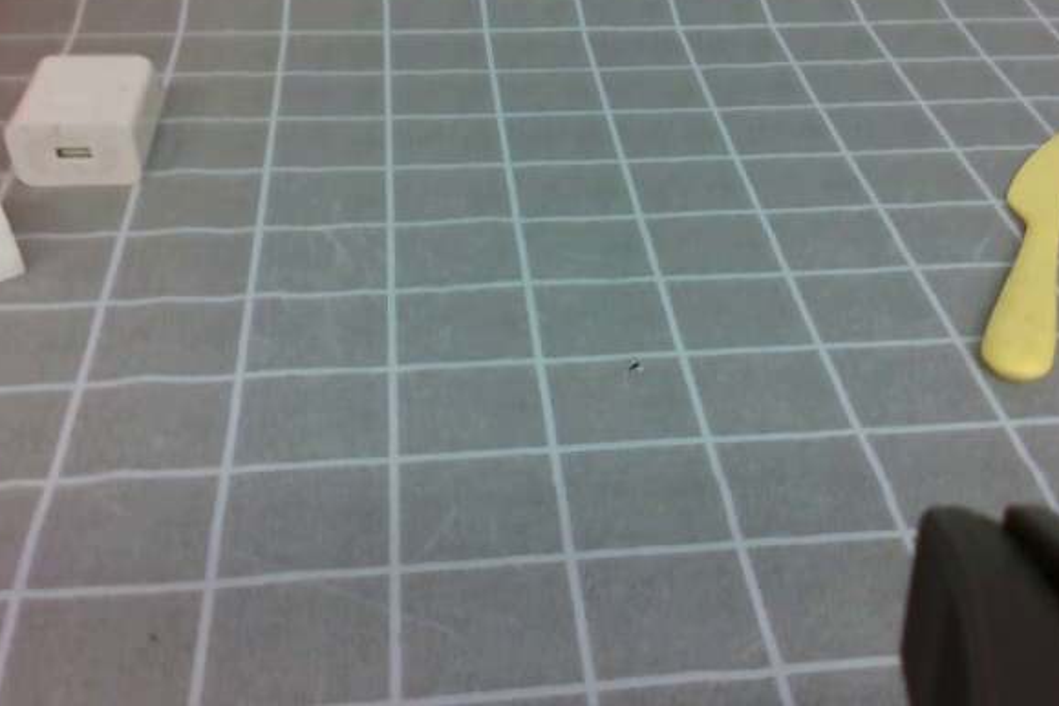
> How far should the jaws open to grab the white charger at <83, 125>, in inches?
2 in
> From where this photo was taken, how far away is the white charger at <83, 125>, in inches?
17 in
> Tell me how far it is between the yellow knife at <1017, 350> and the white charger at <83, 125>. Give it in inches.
14 in
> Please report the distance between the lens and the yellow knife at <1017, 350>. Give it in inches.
16 in
